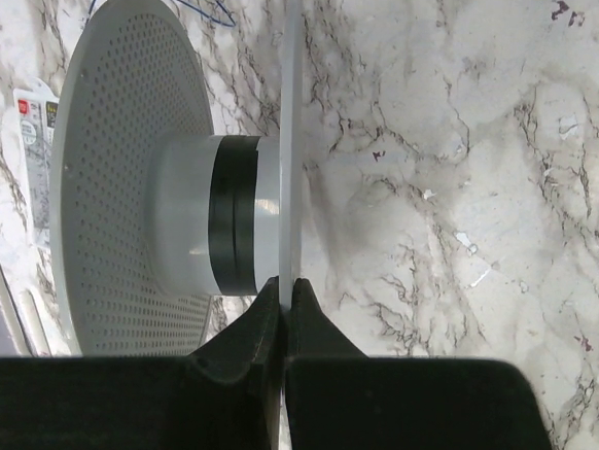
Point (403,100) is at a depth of 28.2 cm.
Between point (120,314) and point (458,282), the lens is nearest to point (120,314).
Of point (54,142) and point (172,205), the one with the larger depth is point (172,205).
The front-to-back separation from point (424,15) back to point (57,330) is 24.6 cm.
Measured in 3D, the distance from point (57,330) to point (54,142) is 48.9 cm.
